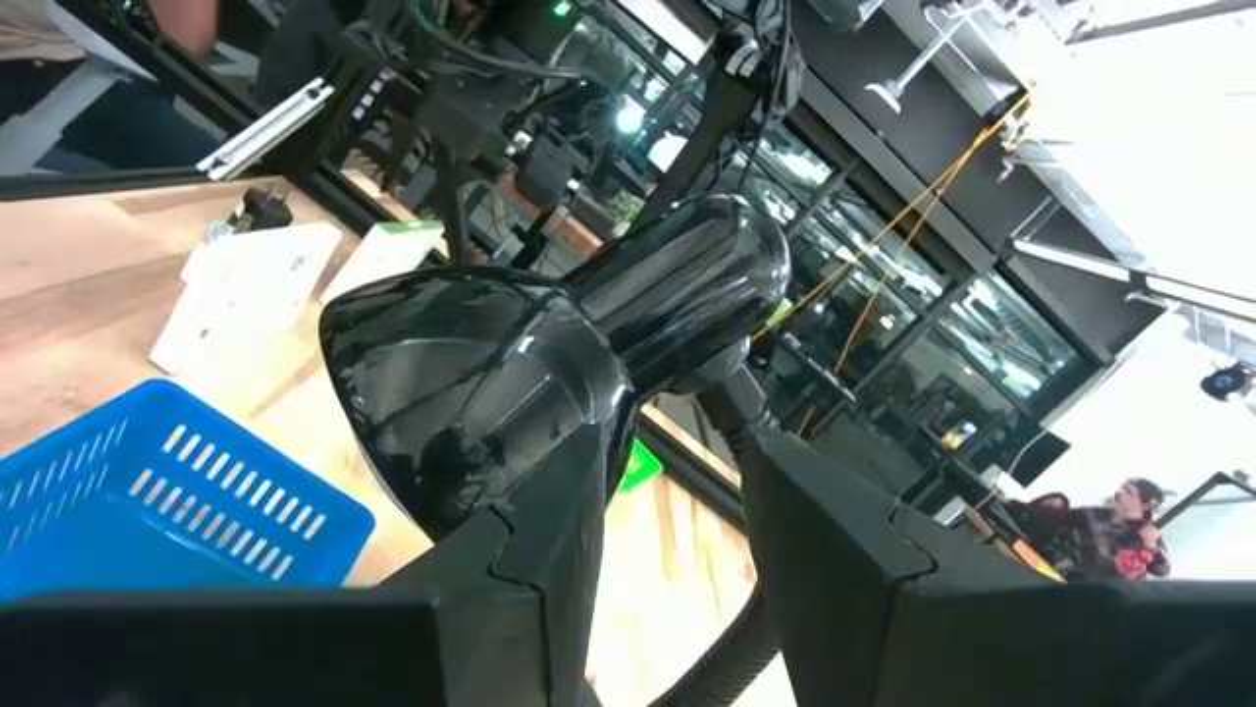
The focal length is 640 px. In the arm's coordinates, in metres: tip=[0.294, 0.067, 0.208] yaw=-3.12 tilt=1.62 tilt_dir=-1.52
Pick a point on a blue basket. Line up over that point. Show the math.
Blue basket: pixel (154, 501)
Where the gripper would land: below the picture
Gap right in the picture ≈ -0.113 m
Gap up in the picture ≈ 0.146 m
Picture right, in the arm's axes = (cos(yaw), sin(yaw)) = (cos(-3.12), sin(-3.12)) = (-1.000, -0.022)
Picture up, in the arm's axes = (-sin(yaw), cos(yaw)) = (0.022, -1.000)
Move = gap right × picture right + gap up × picture up = -0.113 × (-1.000, -0.022) + 0.146 × (0.022, -1.000) = (0.116, -0.144) m
Goal = tip + move = (0.294, 0.067) + (0.116, -0.144) = (0.410, -0.077) m
Distance to move = √(0.116² + (-0.144)²) = 0.185 m
Lined up before moving (within 0.02 m)? 0.185 ≥ 0.02, so no
